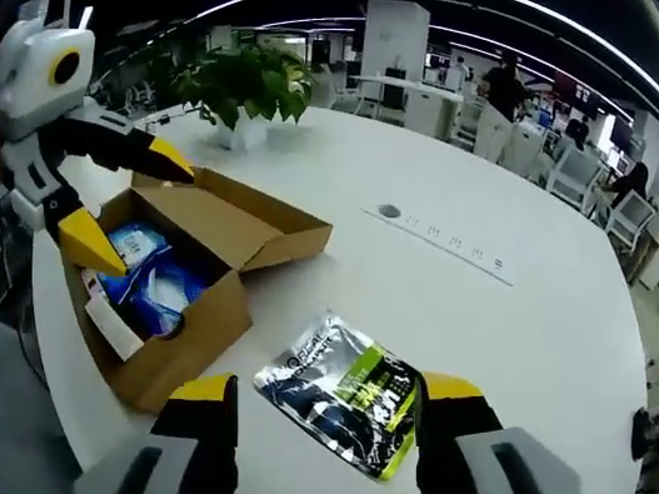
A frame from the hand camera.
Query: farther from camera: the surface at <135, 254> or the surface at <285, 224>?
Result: the surface at <285, 224>
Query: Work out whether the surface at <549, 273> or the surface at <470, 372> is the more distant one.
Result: the surface at <549, 273>
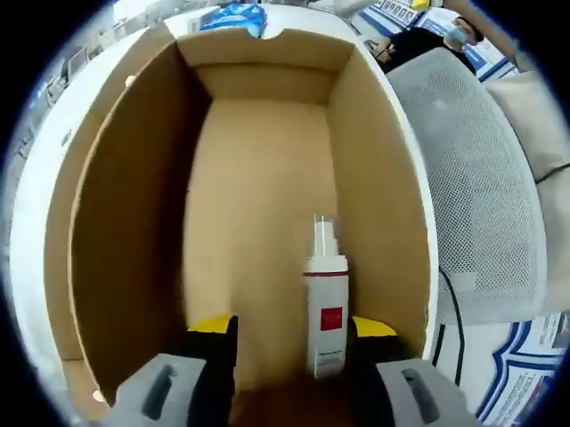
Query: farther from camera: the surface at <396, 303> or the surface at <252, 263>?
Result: the surface at <252, 263>
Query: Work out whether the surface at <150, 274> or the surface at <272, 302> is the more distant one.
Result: the surface at <272, 302>
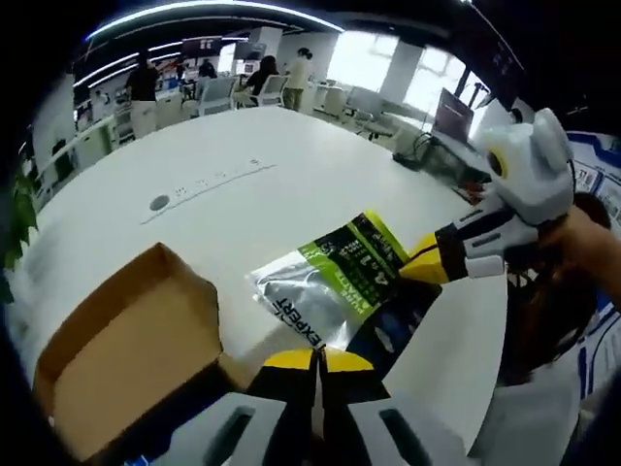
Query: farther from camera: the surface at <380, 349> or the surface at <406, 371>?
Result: the surface at <406, 371>
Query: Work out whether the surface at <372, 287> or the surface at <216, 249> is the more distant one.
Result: the surface at <216, 249>
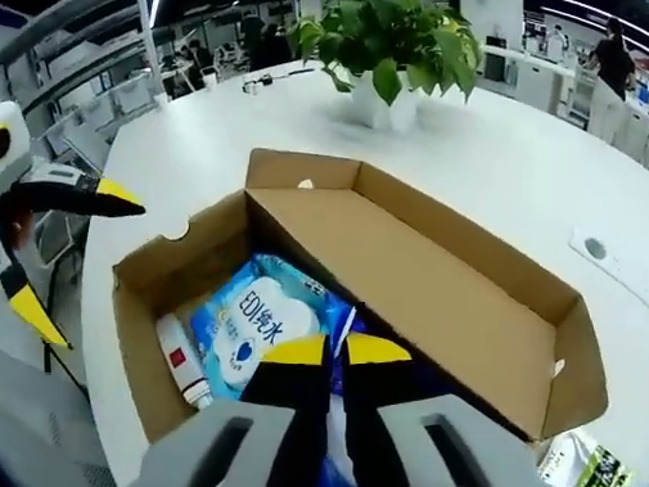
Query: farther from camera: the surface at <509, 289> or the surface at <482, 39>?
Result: the surface at <482, 39>
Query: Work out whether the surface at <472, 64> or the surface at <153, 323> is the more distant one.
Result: the surface at <472, 64>
